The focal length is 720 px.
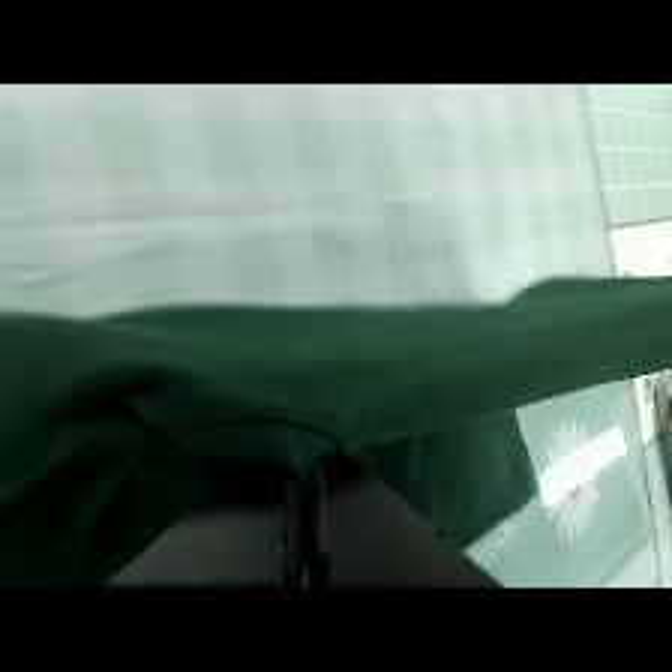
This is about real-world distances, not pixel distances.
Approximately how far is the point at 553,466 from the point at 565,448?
0.029 meters

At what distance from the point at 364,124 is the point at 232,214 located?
0.520 ft

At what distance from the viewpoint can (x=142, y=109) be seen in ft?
1.411

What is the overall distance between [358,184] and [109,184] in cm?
20.8

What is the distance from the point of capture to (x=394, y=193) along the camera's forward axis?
57.7 centimetres

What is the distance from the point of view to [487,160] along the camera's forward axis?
669 mm

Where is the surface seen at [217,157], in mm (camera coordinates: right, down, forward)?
(-62, -122, 463)

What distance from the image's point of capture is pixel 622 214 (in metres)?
0.849

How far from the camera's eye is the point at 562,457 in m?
0.724

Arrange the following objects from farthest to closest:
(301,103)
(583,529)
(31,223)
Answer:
(583,529)
(301,103)
(31,223)

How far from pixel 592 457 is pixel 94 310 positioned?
0.572 metres

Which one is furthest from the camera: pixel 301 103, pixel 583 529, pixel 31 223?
pixel 583 529

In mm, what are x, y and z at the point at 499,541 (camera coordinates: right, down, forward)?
(165, 172, 637)

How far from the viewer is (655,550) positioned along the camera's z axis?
84.1 cm

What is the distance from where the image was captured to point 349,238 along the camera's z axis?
538 mm

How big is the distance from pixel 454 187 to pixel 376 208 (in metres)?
0.108

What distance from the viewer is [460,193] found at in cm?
63.7

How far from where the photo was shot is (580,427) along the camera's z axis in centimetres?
75.2

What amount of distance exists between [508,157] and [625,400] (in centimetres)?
32.3

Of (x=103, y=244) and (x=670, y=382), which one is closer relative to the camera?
(x=103, y=244)

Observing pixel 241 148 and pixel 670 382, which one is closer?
pixel 241 148

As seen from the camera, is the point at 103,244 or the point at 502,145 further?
the point at 502,145

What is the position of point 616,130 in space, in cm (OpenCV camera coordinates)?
(35.8, -25.7, 85.2)
